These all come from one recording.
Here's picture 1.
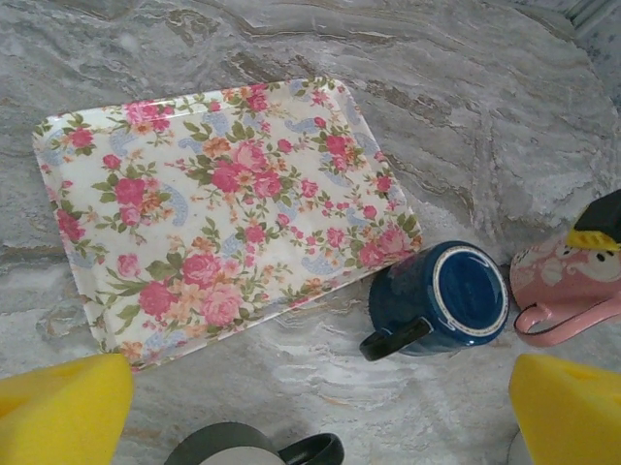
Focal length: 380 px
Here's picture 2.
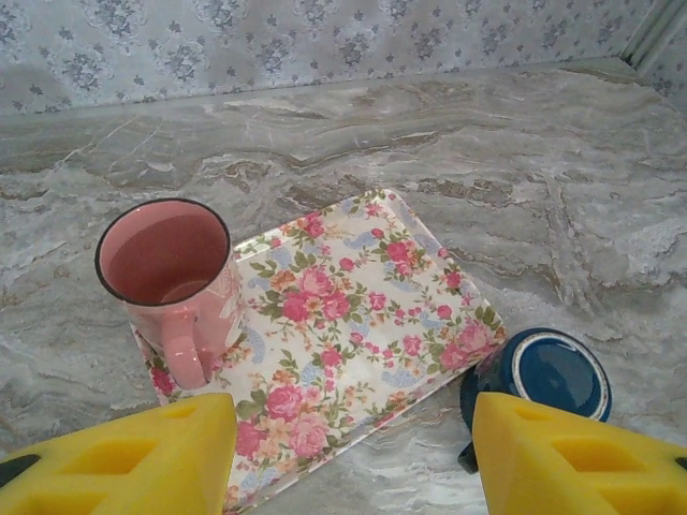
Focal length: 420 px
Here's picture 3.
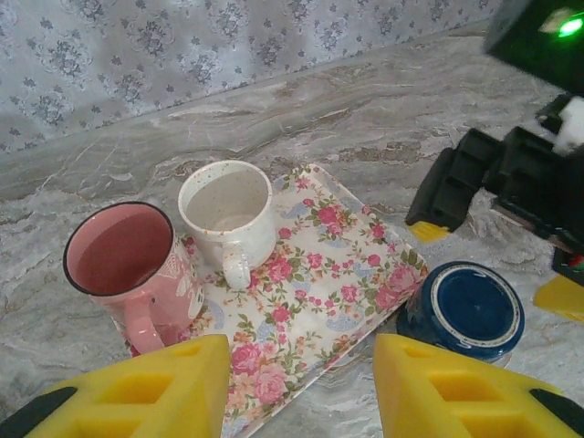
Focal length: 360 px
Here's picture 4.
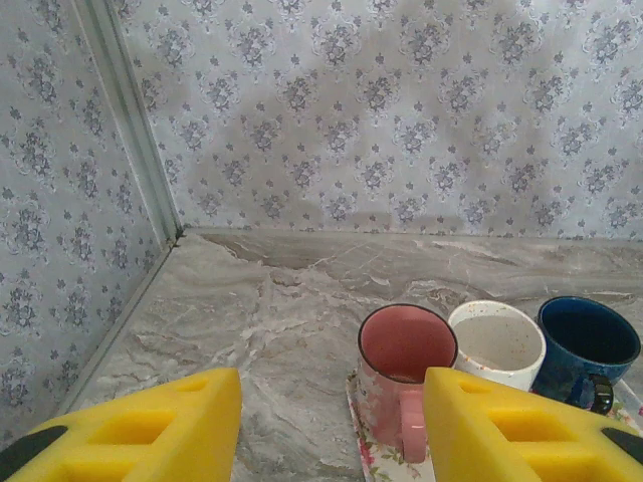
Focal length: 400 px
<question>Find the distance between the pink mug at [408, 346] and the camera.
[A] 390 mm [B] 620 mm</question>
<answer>[A] 390 mm</answer>
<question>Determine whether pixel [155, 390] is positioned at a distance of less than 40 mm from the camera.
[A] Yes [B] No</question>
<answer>[B] No</answer>
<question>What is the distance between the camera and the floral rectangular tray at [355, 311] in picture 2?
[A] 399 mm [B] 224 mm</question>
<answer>[A] 399 mm</answer>
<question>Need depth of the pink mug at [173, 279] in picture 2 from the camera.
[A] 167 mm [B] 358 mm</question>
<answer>[B] 358 mm</answer>
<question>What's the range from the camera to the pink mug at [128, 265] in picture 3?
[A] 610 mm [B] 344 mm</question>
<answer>[B] 344 mm</answer>
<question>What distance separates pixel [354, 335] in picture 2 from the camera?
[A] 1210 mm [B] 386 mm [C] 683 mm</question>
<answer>[B] 386 mm</answer>
